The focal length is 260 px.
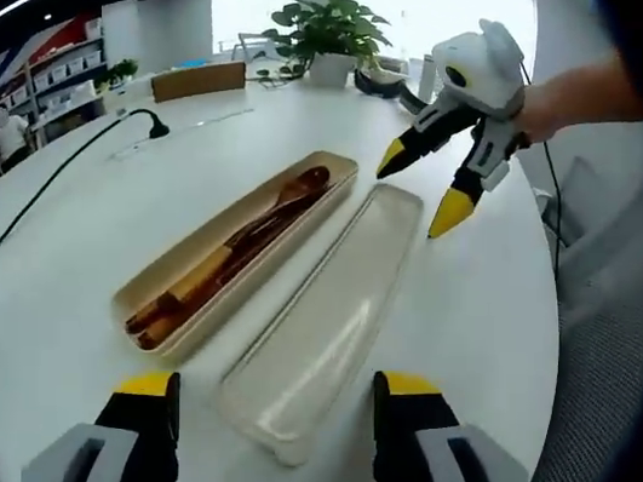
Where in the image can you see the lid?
(326, 315)

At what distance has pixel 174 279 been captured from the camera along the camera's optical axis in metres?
0.13

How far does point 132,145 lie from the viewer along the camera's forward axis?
1.052 feet

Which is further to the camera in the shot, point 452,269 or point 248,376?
point 452,269

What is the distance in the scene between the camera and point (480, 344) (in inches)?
5.47

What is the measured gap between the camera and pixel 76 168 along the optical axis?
268 mm

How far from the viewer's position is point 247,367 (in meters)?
0.12

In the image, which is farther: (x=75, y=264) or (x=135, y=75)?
(x=135, y=75)

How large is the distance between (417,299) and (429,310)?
0.01m

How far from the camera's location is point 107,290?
0.13m

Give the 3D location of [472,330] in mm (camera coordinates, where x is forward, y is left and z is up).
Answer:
(147, -106, -58)

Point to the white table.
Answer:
(53, 254)

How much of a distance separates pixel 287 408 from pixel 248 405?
19 mm

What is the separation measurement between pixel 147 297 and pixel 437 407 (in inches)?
6.02

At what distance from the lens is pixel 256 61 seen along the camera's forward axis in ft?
2.22

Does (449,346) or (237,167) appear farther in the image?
(237,167)

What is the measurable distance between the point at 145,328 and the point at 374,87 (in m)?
0.89

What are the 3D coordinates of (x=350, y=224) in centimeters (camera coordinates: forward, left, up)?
(20.9, -2.4, 1.3)

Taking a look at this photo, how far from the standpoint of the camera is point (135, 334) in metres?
0.10
